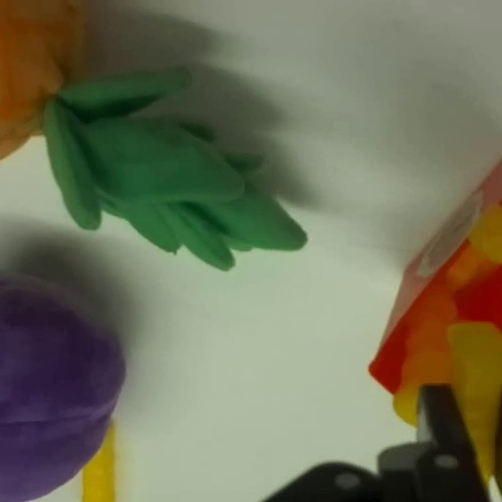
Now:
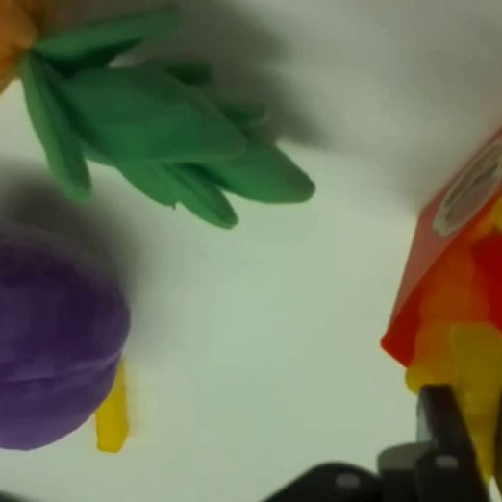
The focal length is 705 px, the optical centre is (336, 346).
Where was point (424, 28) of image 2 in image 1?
[406, 97]
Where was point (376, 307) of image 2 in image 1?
[364, 364]
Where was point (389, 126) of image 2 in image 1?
[375, 186]
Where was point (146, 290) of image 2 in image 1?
[142, 349]
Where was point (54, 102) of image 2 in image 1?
[74, 143]
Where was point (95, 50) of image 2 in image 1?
[113, 102]
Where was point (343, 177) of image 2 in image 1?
[333, 235]
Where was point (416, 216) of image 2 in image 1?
[402, 273]
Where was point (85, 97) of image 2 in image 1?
[101, 139]
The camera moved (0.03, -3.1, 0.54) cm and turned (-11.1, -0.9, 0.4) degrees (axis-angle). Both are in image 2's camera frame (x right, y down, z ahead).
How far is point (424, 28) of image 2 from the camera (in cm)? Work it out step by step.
Same point in image 1: (406, 97)
Lens distortion: small
Corrected for the turn = (406, 97) rotated by (11.1, 0.9, -0.4) degrees = (422, -71)
Shift in y = -71 − 28 = -99 px
Pixels from centre = -71 − 346 = -417 px
Depth = (focal length × move down − pixels from centre × move ahead) ÷ shift = (705 × (-3.1) − (-417) × 0.54) ÷ (-99) = (-2185.5 − (-225.18)) ÷ (-99) = -1960.32 ÷ (-99) = 19.8 cm
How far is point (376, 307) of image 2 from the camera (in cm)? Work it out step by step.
Same point in image 1: (364, 364)
Lens distortion: small
Corrected for the turn = (364, 364) rotated by (11.1, 0.9, -0.4) degrees = (375, 226)
Shift in y = 226 − 307 = -81 px
Pixels from centre = 226 − 346 = -120 px
Depth = (focal length × move down − pixels from centre × move ahead) ÷ shift = (705 × (-3.1) − (-120) × 0.54) ÷ (-81) = (-2185.5 − (-64.8)) ÷ (-81) = -2120.7 ÷ (-81) = 26.2 cm
